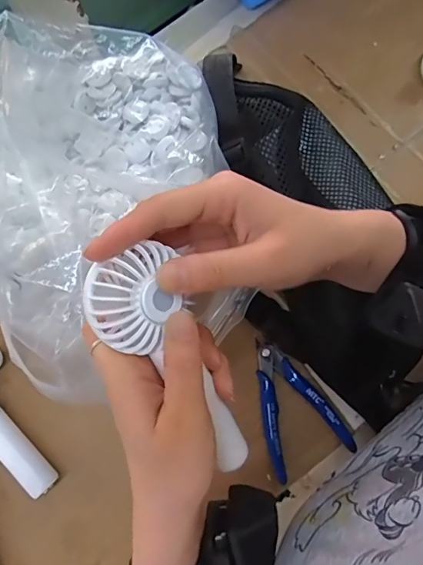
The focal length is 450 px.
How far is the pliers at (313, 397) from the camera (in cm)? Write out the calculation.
Edge pixels: (257, 340), (354, 452)
Physical span across the view ≈ 12.6 cm
Span in pixels = √((354 - 257)² + (452 - 340)²) = 148 px
Distance from the camera = focal length × physical span / span in pixels = 450 × 12.6 / 148 = 38.3 cm
